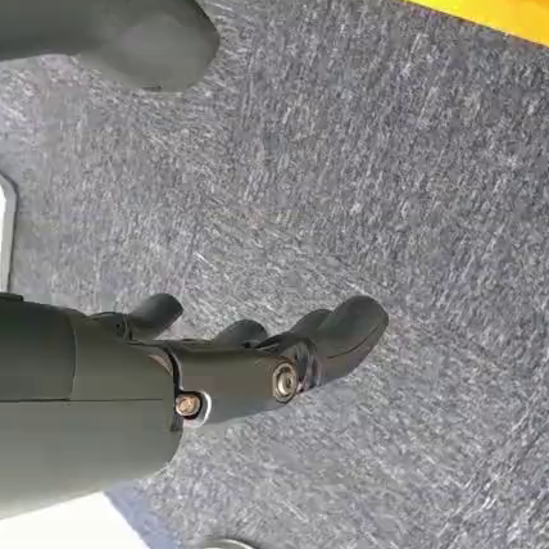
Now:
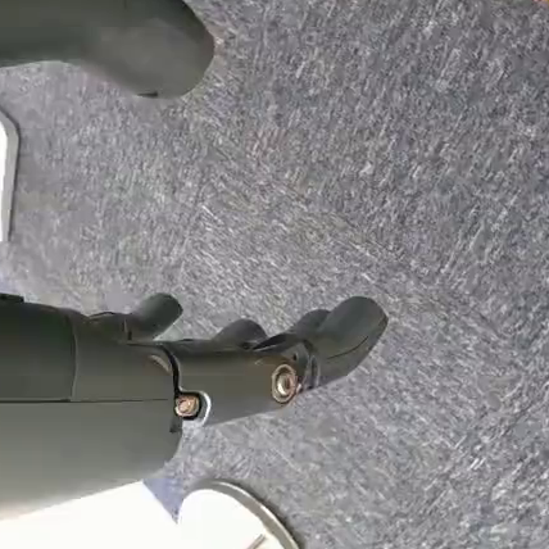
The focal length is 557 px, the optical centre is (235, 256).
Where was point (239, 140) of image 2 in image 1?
[230, 187]
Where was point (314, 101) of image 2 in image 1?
[302, 145]
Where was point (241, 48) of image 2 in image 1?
[229, 99]
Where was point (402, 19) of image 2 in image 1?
[380, 63]
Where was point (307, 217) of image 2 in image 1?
[300, 258]
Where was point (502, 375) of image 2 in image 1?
[505, 407]
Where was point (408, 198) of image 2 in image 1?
[398, 233]
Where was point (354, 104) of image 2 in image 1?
[340, 146]
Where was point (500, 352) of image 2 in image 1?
[502, 383]
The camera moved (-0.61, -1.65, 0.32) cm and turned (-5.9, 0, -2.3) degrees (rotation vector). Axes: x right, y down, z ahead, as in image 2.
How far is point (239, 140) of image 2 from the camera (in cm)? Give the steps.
In image 1: (230, 187)
Lens distortion: small
Without the rotation = (230, 187) rotated by (5.9, 0, 2.3) degrees = (234, 128)
Disparity in y = 128 - 140 = -12 px
Pixels from centre = 128 - 256 = -128 px
Depth = (focal length · move down - pixels from centre · move ahead) / disparity = (557 · (-1.65) - (-128) · 0.32) / (-12) = (-919.05 - (-40.96)) / (-12) = -878.09 / (-12) = 73.2 cm
